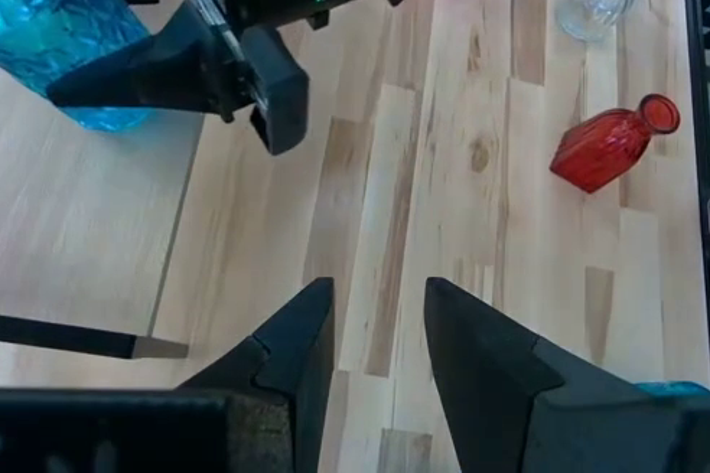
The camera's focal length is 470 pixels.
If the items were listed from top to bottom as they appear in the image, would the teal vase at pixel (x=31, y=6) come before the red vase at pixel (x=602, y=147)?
yes
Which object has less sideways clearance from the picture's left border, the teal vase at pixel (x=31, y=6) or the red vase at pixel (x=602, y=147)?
the teal vase
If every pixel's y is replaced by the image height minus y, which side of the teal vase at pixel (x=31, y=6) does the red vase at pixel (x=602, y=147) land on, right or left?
right
